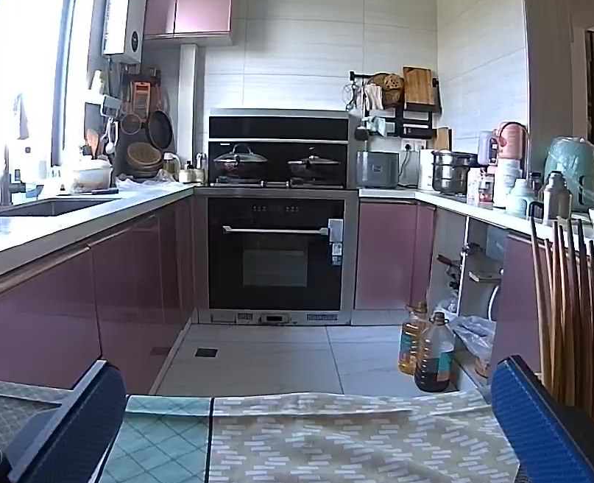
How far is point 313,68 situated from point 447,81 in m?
0.896

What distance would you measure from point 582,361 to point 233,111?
9.065 ft

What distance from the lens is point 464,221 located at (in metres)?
1.899

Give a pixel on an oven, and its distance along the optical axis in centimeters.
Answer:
[278, 255], 253.0 centimeters

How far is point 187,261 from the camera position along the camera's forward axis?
2438mm

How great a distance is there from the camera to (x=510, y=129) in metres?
1.771

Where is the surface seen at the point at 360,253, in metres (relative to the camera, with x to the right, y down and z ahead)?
(0.357, 0.068, 2.547)

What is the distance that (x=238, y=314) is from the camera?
2.573 m

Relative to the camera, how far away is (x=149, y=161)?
107.24 inches

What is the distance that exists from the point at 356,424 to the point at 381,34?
9.739 feet

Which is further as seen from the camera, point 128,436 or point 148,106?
point 148,106

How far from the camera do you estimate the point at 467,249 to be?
6.038 feet

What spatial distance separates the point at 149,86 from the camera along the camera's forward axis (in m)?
2.699

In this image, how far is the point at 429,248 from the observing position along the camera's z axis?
238.4 centimetres

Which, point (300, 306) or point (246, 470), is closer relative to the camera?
point (246, 470)

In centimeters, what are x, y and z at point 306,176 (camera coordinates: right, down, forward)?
(5.5, -37.6, 260.9)

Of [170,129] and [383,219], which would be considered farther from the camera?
[170,129]

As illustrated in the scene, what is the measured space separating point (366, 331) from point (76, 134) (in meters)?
1.935
